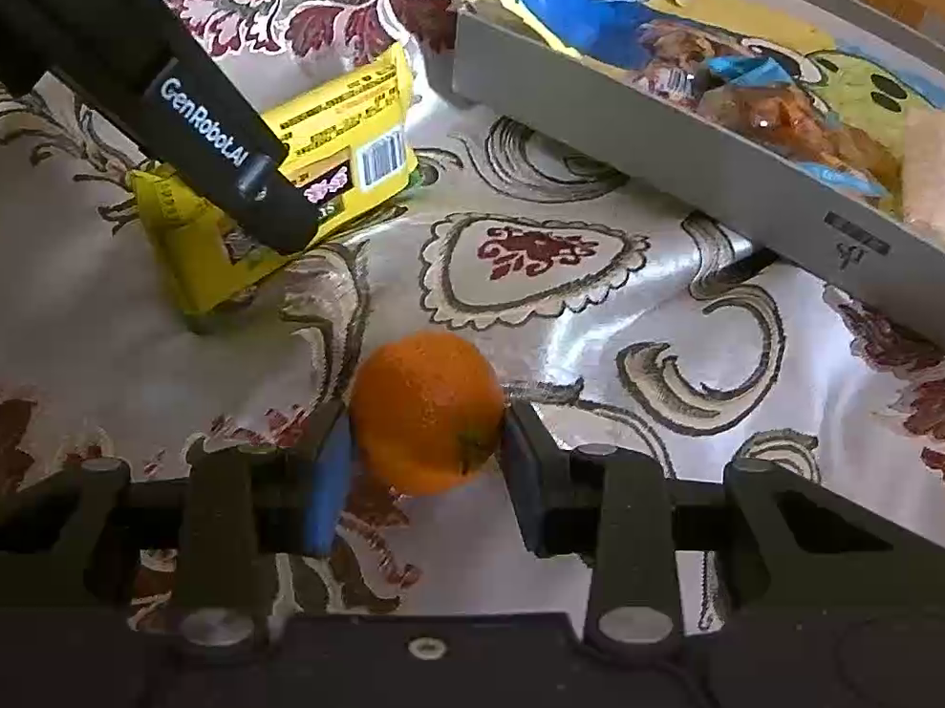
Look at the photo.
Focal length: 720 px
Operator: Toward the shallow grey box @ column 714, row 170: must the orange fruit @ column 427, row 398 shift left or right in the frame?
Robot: right
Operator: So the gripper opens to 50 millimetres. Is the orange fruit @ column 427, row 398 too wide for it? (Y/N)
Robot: N
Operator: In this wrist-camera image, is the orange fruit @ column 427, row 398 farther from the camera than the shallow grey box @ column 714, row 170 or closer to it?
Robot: closer
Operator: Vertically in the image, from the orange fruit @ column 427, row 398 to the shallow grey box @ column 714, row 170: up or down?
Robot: up
